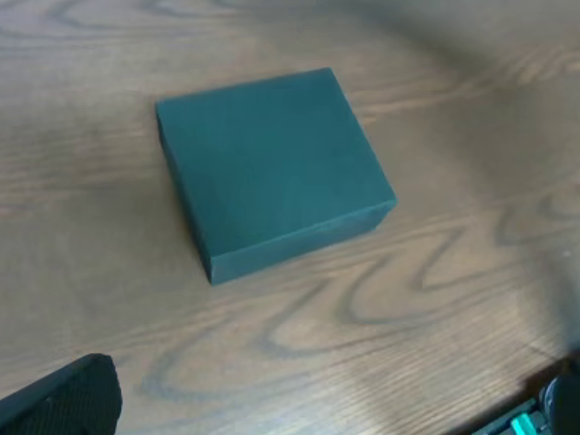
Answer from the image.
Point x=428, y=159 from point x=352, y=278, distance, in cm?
Roughly 20 centimetres.
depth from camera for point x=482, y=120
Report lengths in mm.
Roughly 664 millimetres.
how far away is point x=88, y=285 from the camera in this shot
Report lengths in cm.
Roughly 49 centimetres.
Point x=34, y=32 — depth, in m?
Roughly 0.59 metres.
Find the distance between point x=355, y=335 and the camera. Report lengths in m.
Roughly 0.51 metres.
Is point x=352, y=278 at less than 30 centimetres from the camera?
Nope.
